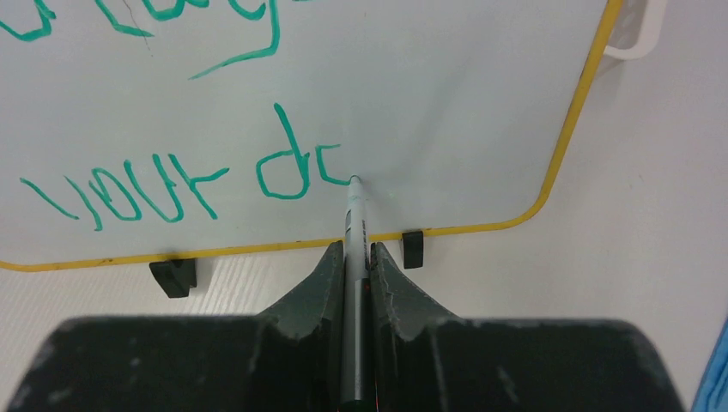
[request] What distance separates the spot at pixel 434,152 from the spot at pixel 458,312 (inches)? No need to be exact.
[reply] 5 in.
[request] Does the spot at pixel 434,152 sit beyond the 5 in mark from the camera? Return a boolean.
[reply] True
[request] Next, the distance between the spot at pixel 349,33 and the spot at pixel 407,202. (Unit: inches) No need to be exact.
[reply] 4 in.
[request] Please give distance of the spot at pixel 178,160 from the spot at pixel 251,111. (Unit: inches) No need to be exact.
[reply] 2 in.
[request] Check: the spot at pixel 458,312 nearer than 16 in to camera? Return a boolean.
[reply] True
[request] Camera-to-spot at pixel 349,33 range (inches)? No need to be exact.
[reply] 6 in.
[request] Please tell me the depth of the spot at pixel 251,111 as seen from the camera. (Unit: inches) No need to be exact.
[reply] 7 in.
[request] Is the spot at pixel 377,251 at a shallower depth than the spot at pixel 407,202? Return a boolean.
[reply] True
